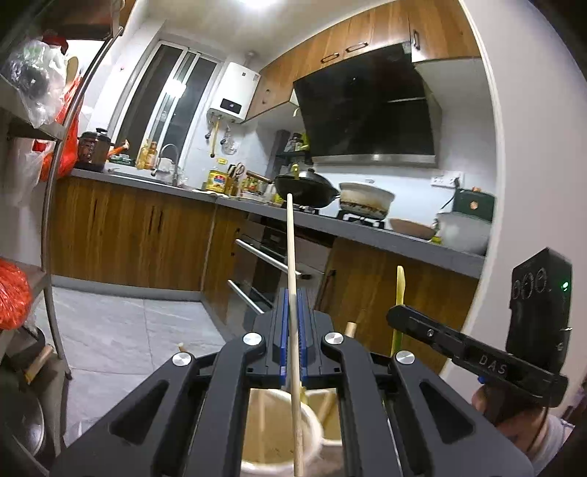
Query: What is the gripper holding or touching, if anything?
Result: Apparently a thin wooden stick
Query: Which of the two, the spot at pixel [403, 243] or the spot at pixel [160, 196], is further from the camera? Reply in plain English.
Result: The spot at pixel [160, 196] is deeper.
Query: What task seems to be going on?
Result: Handling chopsticks or thin sticks and cups
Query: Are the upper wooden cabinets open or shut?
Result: Shut
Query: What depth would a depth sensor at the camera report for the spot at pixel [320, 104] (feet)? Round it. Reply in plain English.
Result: Roughly 4 feet from the viewpoint.
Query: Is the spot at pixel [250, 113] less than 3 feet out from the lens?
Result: No.
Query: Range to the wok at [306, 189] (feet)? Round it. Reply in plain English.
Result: The camera is 4 feet from the wok at [306, 189].
